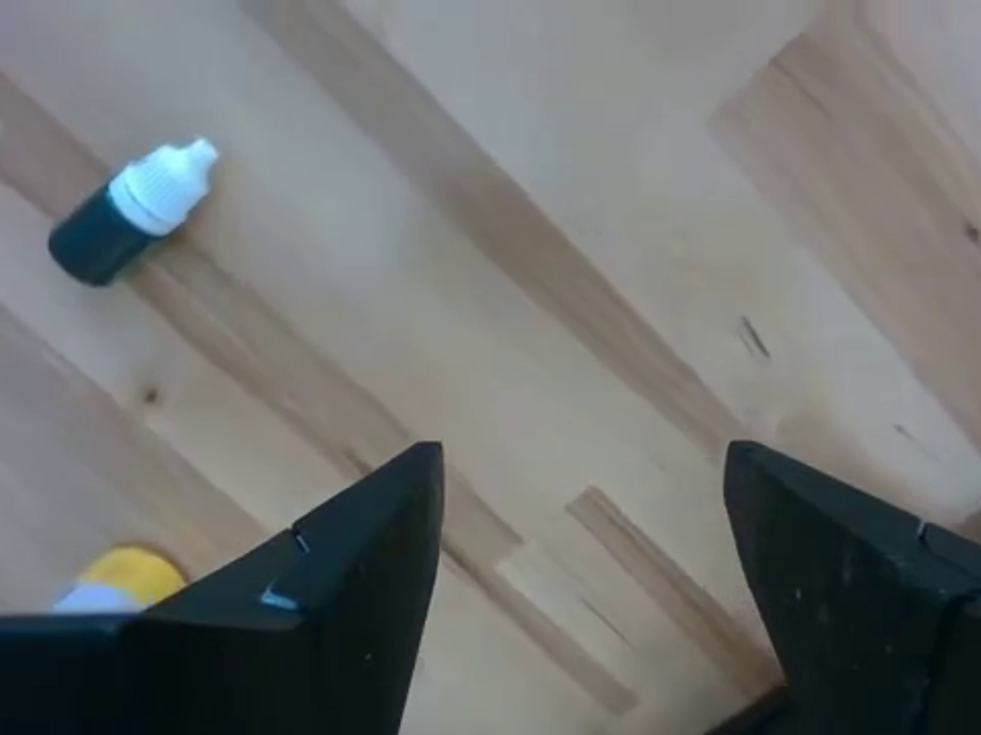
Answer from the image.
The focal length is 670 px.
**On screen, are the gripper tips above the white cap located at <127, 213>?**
No.

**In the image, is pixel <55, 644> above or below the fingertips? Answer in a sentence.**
Pixel <55, 644> appears below the fingertips in the image.

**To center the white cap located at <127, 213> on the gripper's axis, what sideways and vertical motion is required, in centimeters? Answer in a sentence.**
Move 11.1 cm left and 3.5 cm up to align with the white cap located at <127, 213>.

